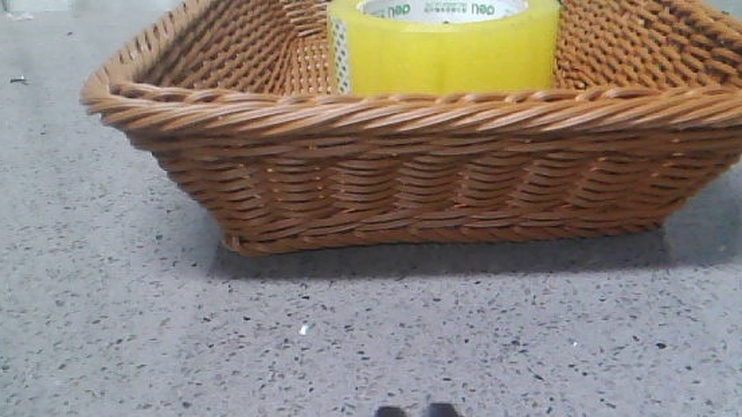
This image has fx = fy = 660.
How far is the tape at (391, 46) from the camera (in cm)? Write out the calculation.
Actual size ≈ 10.1 cm
Edge pixels: (331, 47), (554, 47)
Apparent size = 554 - 331 = 223 px
Distance = focal length * actual size / apparent size = 660 * 10.1 / 223 = 29.9 cm
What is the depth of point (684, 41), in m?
0.293
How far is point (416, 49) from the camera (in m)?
0.276
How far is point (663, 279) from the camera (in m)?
0.241
